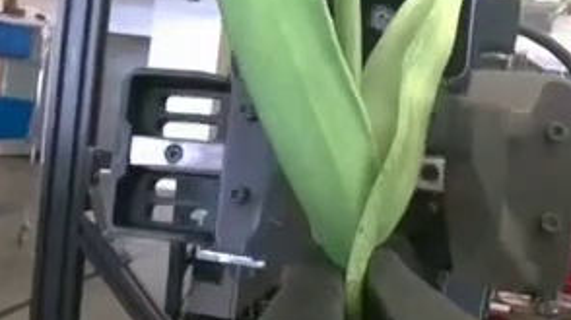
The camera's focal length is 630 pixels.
Operator: What distance separates the spot at pixel <26, 117> from the camera? Roughly is fine. Reply in plain English.
Robot: The camera sees the spot at pixel <26, 117> at a depth of 4000 mm.
Operator: What distance is there between the spot at pixel <68, 303> and the spot at pixel <26, 117>? Roughly is fine. Reply in plain English.
Robot: Measured point to point, the spot at pixel <68, 303> and the spot at pixel <26, 117> are 3751 mm apart.
Operator: Give me the range from the camera to the spot at pixel <63, 88>. Roughly is fine. Reply in plain English.
Robot: In camera coordinates, the spot at pixel <63, 88> has a depth of 546 mm.
Operator: Would you say the spot at pixel <410, 97> or the spot at pixel <68, 303> is farther from the camera? Reply in plain English.
Robot: In this photo, of the spot at pixel <410, 97> and the spot at pixel <68, 303>, the more distant one is the spot at pixel <68, 303>.
Operator: whats closer to the camera the spot at pixel <35, 61> or the spot at pixel <241, 4>
Reply in plain English.
Robot: In the depth comparison of the spot at pixel <35, 61> and the spot at pixel <241, 4>, the closer one is the spot at pixel <241, 4>.
Operator: What's the distance to the spot at pixel <57, 90> from the camera position? Roughly is fine. Reply in plain English.
Robot: Relative to the camera, the spot at pixel <57, 90> sits at a depth of 547 mm.
